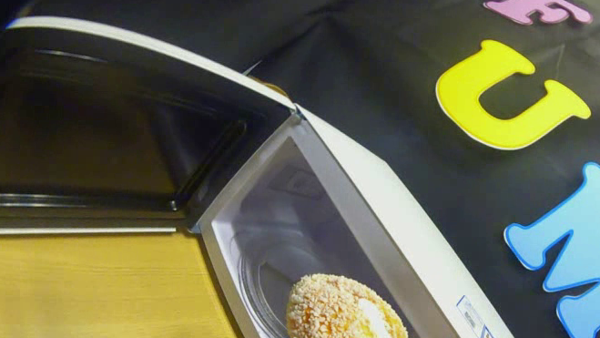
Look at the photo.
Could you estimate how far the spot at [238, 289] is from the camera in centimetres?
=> 32.5 cm.
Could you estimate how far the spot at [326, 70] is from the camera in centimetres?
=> 74.6 cm.
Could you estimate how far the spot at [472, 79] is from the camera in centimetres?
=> 56.7 cm.
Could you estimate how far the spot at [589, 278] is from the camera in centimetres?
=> 31.1 cm.
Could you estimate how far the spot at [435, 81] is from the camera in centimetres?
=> 61.7 cm.
